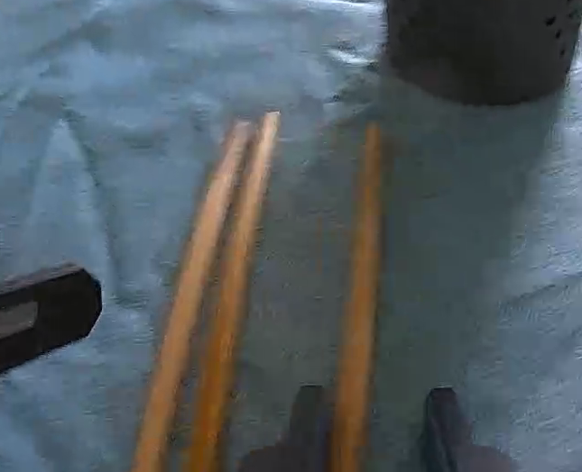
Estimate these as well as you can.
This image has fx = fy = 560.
Need depth of the point at <124, 97> from the camera.
a. 408 mm
b. 219 mm
c. 118 mm
b

Need depth of the point at <2, 114> from the camera.
a. 381 mm
b. 235 mm
c. 89 mm
d. 145 mm
b

Need depth of the point at <205, 51> from the camera.
a. 988 mm
b. 371 mm
c. 227 mm
d. 606 mm
c

Need depth of the point at <264, 323> from the camera.
a. 73 mm
b. 147 mm
b

